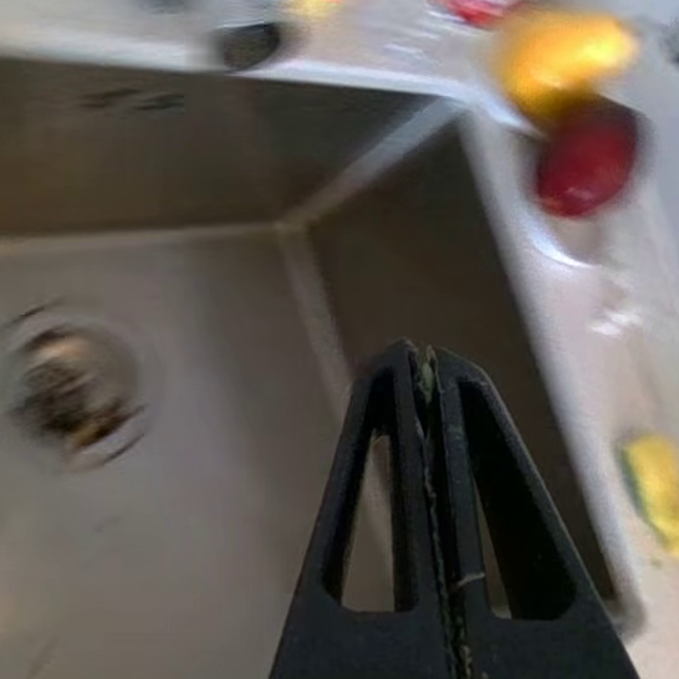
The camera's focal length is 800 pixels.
Question: open gripper how much for the apple? No need to be exact. Spell it out.
Answer: Sixty-four millimetres

Question: Find the distance between the apple and the camera. No need to be exact. Spell it out.
Answer: Five hundred forty-five millimetres

